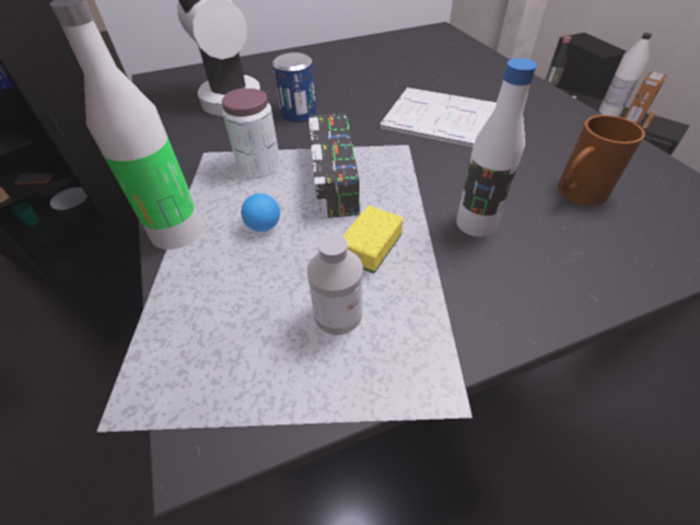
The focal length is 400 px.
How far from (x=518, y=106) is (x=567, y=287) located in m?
0.236

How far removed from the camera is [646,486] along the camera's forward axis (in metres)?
1.176

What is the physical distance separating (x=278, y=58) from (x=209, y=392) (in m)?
0.622

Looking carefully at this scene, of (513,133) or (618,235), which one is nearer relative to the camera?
(513,133)

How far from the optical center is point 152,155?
1.563ft

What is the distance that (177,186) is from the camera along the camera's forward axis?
0.526 m

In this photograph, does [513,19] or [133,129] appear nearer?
[133,129]

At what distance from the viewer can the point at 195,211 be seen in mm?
578

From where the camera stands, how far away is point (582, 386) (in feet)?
4.539

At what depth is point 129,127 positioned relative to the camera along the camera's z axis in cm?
44.2

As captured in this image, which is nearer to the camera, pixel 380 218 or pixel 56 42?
pixel 380 218

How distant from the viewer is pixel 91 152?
1.847m

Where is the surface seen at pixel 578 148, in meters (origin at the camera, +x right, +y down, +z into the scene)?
(0.338, -0.169, 0.591)

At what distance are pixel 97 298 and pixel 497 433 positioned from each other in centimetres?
164.8

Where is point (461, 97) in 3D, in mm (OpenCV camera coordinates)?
(236, -350, 848)

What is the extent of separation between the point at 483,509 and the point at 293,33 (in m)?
1.426

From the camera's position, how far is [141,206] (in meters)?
0.518

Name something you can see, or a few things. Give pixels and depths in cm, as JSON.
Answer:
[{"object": "sponge", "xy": [373, 236], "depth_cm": 53.4}, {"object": "can", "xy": [294, 86], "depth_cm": 75.5}, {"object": "bottle", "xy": [497, 153], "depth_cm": 48.1}]
